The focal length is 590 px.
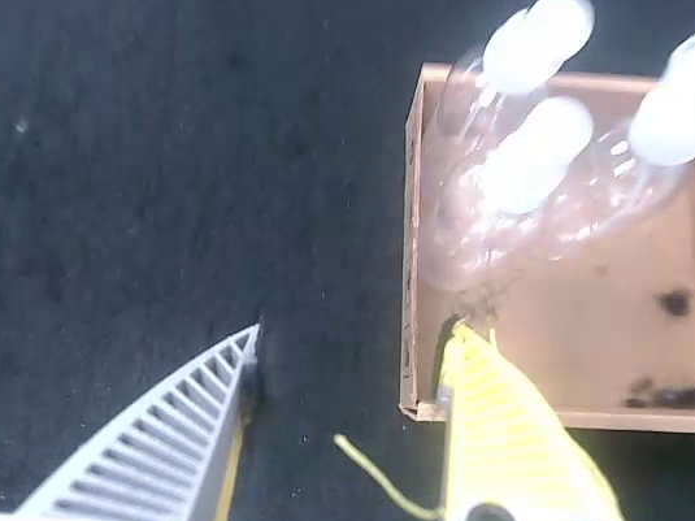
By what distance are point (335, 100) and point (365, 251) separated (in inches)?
3.26

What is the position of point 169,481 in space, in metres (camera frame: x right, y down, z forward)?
(-0.026, 0.032, 0.086)

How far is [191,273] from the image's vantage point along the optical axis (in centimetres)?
29.2

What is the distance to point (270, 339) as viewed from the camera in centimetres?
28.8

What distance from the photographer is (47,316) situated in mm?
285

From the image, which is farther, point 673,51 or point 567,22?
point 673,51

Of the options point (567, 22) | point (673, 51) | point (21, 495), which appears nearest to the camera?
point (567, 22)

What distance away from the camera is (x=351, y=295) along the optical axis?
0.29m

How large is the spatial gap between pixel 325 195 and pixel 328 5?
109mm

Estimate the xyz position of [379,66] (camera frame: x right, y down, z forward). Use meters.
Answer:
(0.017, -0.104, 0.317)

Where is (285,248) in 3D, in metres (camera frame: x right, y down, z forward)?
(-0.031, -0.006, 0.296)

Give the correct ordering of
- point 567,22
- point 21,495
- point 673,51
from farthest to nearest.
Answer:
point 673,51 > point 21,495 > point 567,22

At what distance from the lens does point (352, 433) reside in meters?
0.28

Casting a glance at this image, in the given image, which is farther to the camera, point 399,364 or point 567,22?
point 399,364

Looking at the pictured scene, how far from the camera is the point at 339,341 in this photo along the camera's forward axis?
28.9cm

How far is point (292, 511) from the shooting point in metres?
0.27

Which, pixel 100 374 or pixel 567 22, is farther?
pixel 100 374

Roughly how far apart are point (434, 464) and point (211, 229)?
15.6cm

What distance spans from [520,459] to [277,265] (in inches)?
8.42

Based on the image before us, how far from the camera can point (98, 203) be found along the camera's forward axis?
296 millimetres

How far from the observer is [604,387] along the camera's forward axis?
28.9 centimetres

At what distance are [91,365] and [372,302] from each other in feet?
0.46

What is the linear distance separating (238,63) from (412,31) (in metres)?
0.10
